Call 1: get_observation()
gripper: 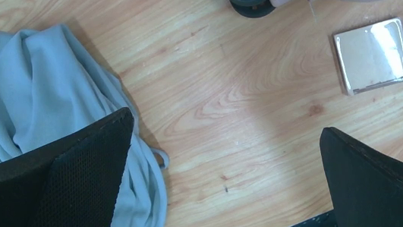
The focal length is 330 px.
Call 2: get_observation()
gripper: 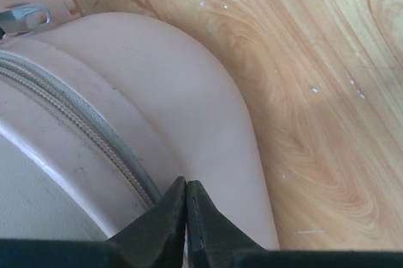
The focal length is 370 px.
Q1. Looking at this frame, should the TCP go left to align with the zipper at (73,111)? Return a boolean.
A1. true

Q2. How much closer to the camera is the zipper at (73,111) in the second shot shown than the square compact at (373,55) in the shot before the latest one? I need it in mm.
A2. 202 mm

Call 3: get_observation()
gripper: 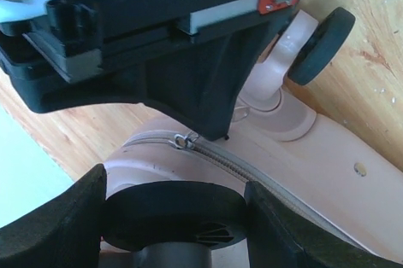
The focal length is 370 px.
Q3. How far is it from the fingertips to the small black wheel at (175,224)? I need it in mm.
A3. 33 mm

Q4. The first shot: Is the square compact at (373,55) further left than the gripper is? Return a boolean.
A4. false

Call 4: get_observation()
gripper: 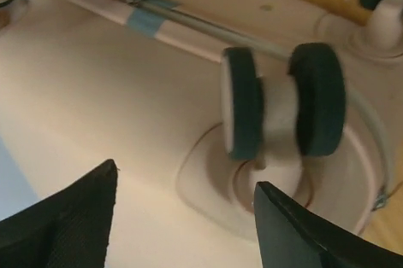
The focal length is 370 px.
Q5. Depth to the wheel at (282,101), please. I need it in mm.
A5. 181 mm

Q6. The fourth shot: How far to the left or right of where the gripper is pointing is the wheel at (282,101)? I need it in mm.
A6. right by 47 mm

